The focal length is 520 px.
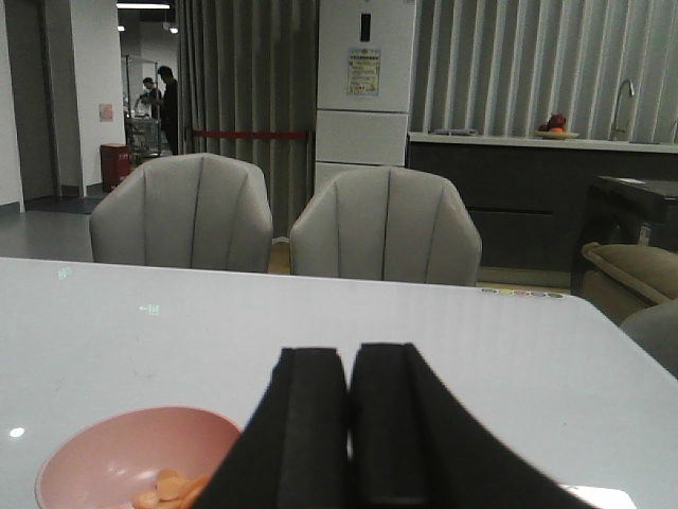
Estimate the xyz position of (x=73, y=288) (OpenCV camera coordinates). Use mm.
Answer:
(-416, 74, 833)

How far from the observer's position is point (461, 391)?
1.873ft

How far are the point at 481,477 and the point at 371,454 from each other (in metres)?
0.019

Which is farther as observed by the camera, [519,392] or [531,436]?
[519,392]

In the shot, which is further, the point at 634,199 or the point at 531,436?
the point at 634,199

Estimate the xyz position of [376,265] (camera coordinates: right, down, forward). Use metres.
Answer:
(0.107, 0.062, 1.366)

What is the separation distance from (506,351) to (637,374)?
14.9 cm

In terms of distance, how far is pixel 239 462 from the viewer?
0.078 meters

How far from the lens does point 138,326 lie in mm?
702

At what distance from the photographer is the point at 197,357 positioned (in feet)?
2.038

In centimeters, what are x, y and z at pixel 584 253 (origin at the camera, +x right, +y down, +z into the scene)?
(76.6, 3.7, 162.2)

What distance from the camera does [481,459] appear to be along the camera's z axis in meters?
0.075

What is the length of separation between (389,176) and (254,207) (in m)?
0.364

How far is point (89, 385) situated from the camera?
1.811 feet

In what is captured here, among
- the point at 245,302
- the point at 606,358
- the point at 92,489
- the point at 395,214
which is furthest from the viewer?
the point at 395,214

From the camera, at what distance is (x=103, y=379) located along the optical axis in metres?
0.566

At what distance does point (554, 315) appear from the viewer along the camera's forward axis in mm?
804

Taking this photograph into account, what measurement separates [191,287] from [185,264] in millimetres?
605

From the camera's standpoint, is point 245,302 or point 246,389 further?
point 245,302

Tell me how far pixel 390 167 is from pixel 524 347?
81.2cm

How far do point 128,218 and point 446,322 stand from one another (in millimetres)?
954

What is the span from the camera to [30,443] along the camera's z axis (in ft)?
1.489

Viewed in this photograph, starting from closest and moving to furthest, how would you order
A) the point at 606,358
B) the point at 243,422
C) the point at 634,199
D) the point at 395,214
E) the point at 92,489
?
the point at 92,489 → the point at 243,422 → the point at 606,358 → the point at 395,214 → the point at 634,199
